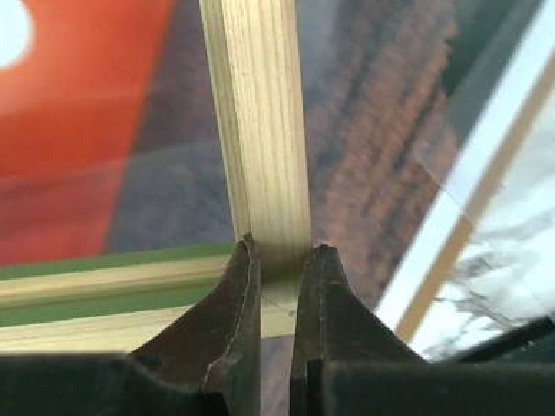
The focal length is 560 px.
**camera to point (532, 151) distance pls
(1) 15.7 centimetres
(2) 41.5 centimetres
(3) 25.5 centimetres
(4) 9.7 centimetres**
(3) 25.5 centimetres

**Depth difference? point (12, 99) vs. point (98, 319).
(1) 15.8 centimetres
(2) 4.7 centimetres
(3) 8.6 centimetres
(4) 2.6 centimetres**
(4) 2.6 centimetres

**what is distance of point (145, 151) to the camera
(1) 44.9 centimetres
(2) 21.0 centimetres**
(2) 21.0 centimetres

